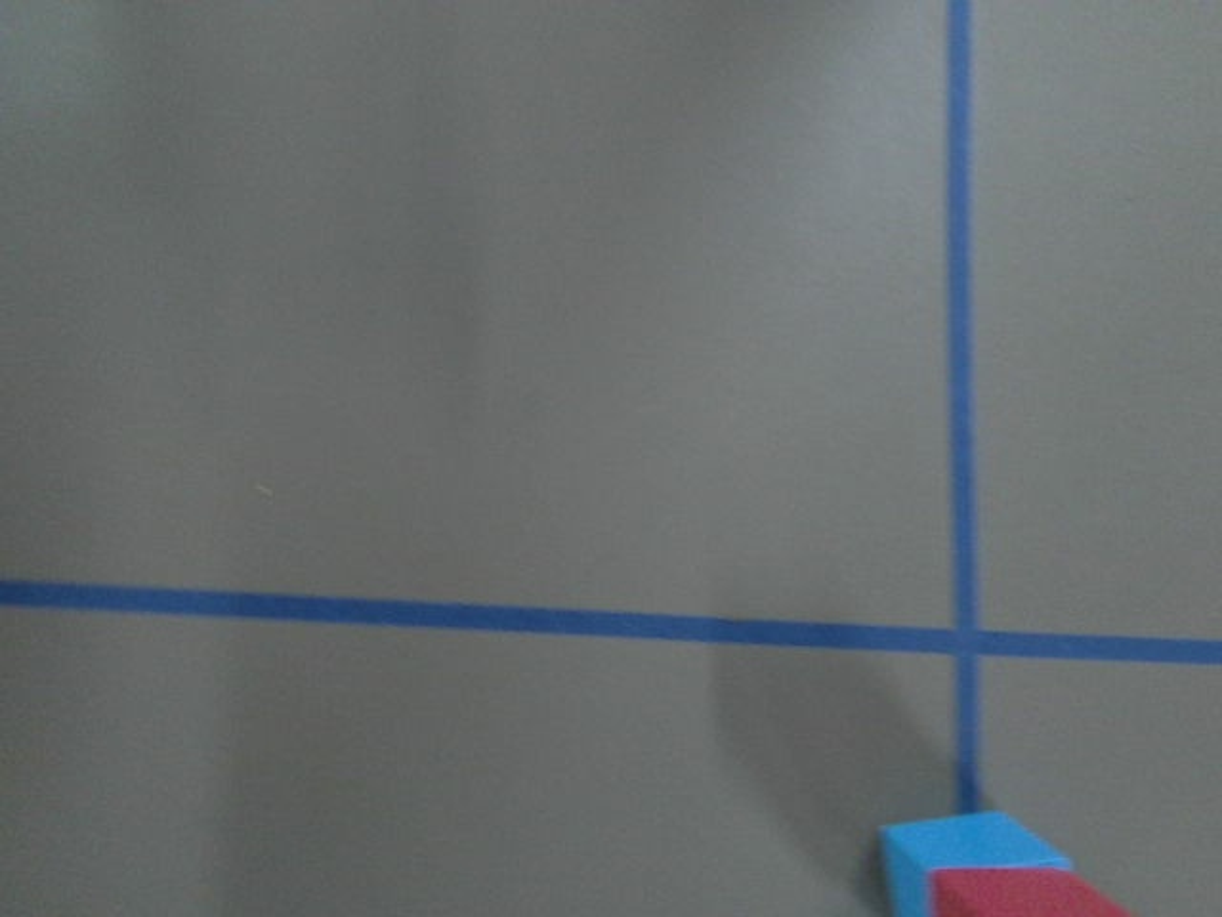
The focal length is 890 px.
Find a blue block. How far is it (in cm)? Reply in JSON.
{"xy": [986, 839], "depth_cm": 33.5}
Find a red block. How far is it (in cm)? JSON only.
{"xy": [1041, 887], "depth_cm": 29.5}
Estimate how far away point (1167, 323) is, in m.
0.37
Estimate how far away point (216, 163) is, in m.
0.35
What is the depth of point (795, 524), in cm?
35.9
